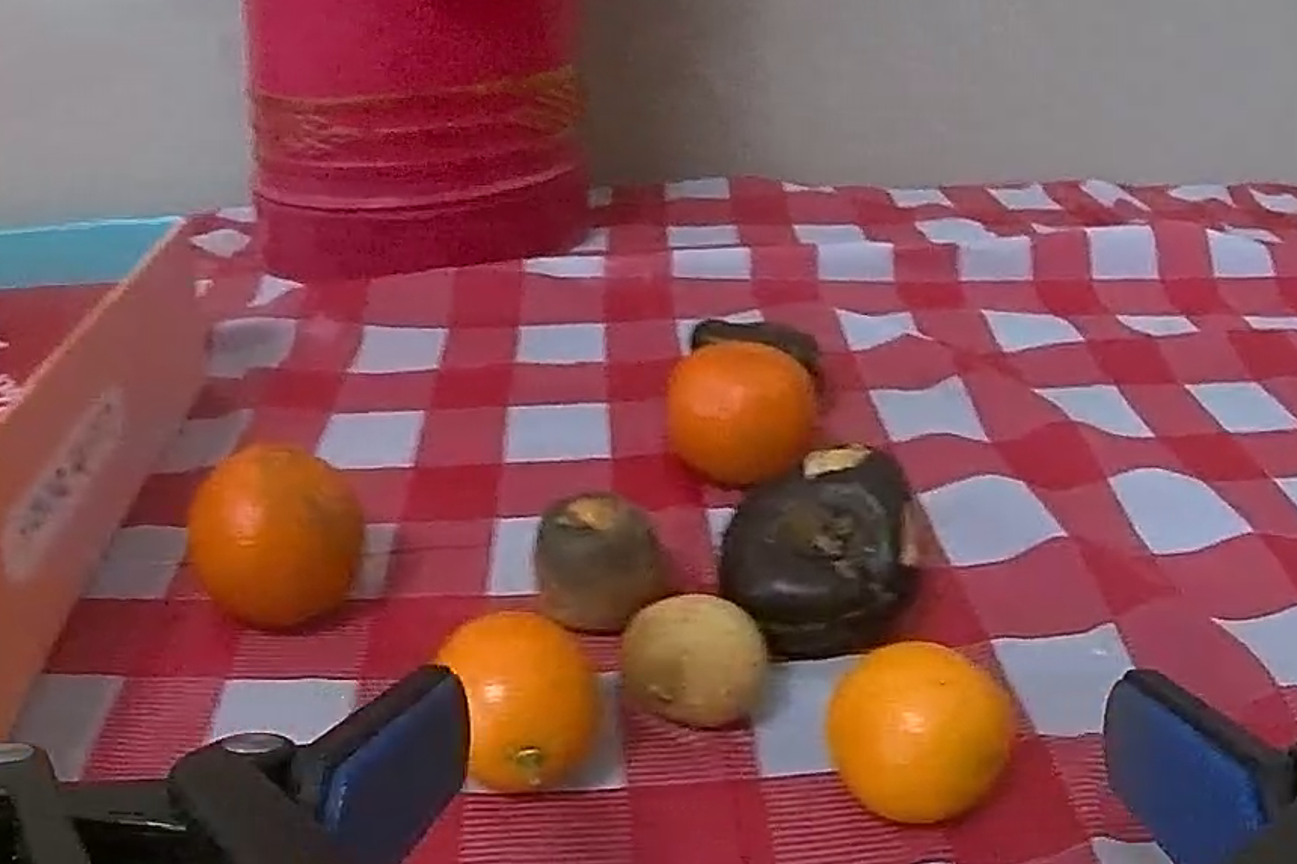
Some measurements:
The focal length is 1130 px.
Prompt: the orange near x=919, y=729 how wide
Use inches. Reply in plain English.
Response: Just about 1.3 inches.

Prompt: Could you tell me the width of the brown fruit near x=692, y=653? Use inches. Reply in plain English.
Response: Best guess: 1.1 inches.

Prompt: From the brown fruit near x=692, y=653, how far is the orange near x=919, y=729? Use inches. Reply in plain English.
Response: About 1.8 inches, straight-line.

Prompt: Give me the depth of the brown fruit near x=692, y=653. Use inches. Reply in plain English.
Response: Looks like 8.2 inches.

